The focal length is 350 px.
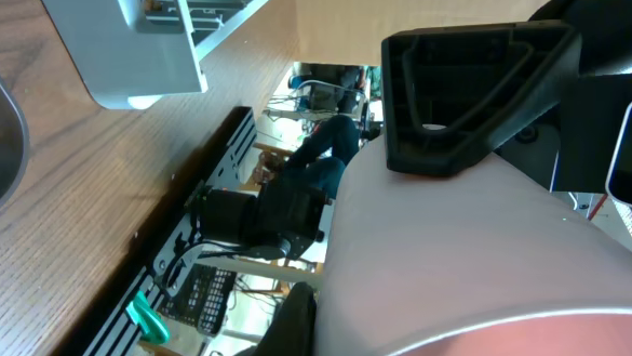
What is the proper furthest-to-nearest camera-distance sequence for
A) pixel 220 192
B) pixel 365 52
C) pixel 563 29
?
pixel 365 52, pixel 220 192, pixel 563 29

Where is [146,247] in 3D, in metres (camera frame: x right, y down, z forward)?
(-0.175, 0.071, 0.365)

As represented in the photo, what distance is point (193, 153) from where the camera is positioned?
0.449 meters

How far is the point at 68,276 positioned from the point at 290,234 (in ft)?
0.634

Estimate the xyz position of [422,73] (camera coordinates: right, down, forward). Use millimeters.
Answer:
(40, -39, 129)

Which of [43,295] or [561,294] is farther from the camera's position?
[43,295]

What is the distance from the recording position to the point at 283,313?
2.91 inches

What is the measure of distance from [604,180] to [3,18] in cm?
33.3

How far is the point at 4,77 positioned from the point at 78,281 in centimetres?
16.7

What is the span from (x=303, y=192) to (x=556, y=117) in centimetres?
27.5

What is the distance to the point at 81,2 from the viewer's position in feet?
0.759

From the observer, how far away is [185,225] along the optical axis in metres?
0.401

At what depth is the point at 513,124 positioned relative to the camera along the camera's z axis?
9.8 cm

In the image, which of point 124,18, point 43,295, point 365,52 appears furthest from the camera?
point 365,52

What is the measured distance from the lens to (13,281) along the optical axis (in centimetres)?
24.2

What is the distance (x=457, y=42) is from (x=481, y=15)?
0.722 m

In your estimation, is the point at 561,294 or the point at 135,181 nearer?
the point at 561,294

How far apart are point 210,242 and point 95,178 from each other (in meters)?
0.158

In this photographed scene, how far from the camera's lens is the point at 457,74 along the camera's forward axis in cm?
12.5

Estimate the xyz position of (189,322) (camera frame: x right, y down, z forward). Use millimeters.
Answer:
(-657, 752, 1831)

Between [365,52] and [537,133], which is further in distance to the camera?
[365,52]

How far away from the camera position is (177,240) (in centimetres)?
38.7

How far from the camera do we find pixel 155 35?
238mm
